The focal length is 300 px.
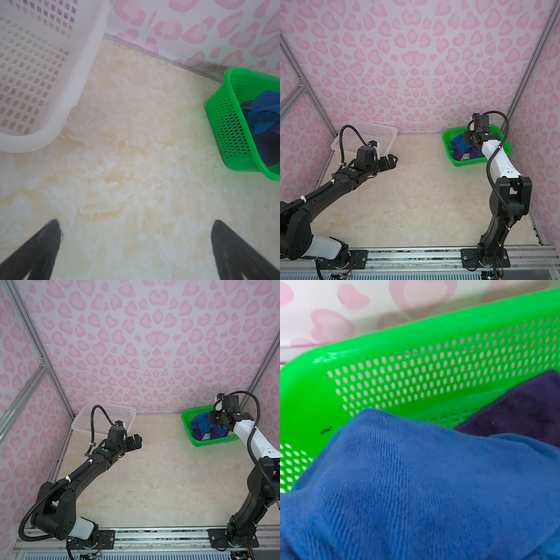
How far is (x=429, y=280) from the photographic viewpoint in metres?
0.328

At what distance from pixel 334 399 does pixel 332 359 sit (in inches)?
1.85

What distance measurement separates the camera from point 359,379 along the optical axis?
0.928ft

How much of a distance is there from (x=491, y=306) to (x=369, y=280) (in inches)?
5.28

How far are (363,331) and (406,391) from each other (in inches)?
4.97

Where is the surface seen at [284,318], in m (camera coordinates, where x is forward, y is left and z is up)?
(0.358, 0.166, 0.115)

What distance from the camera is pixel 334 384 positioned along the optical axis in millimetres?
280

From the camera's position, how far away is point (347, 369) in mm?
271

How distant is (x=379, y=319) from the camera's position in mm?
373

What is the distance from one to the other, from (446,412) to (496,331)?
97mm

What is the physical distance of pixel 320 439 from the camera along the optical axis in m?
0.310

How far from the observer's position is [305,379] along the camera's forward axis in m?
0.260

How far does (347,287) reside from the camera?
326 millimetres

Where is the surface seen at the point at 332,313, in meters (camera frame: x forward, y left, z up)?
(0.357, 0.106, 0.119)

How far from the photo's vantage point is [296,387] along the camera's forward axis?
0.844 ft

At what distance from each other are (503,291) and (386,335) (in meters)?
0.163

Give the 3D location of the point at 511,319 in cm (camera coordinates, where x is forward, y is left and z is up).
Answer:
(27.3, -7.8, 8.1)
